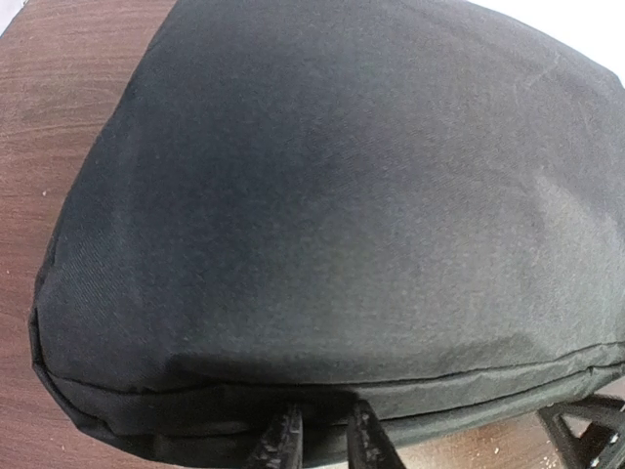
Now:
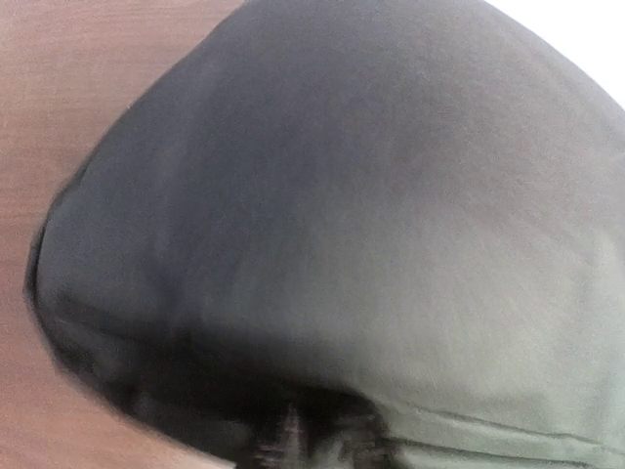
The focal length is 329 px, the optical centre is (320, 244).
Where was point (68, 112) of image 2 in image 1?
[127, 62]
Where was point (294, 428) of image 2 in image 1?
on the gripper
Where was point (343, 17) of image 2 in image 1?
out of view
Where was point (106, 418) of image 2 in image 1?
hidden
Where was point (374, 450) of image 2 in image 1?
on the gripper
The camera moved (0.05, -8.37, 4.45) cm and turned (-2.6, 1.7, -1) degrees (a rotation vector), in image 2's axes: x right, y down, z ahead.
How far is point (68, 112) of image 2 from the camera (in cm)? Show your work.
Same point in image 1: (127, 62)
Lens distortion: too large to triangulate
Estimated depth ≈ 17.4 cm
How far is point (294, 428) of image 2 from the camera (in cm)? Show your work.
Same point in image 1: it moves with the camera, so can't triangulate
Estimated depth ≈ 7.5 cm
